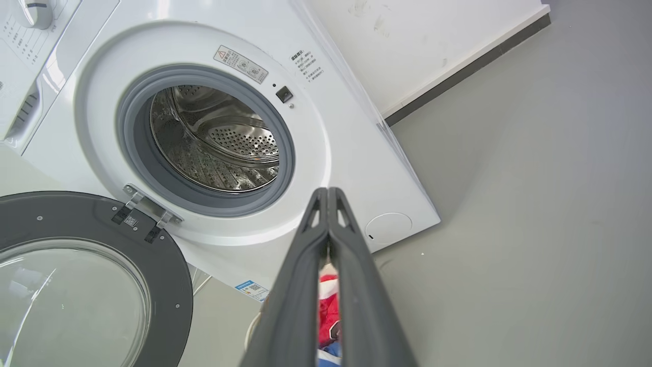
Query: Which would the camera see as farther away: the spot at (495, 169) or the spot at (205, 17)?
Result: the spot at (495, 169)
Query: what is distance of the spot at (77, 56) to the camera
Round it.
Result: approximately 38 cm
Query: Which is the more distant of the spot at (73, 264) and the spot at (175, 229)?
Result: the spot at (175, 229)
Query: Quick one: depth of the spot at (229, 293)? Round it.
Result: approximately 104 cm
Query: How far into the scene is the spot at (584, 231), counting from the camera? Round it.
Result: approximately 45 cm
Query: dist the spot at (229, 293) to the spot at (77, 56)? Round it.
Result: approximately 94 cm
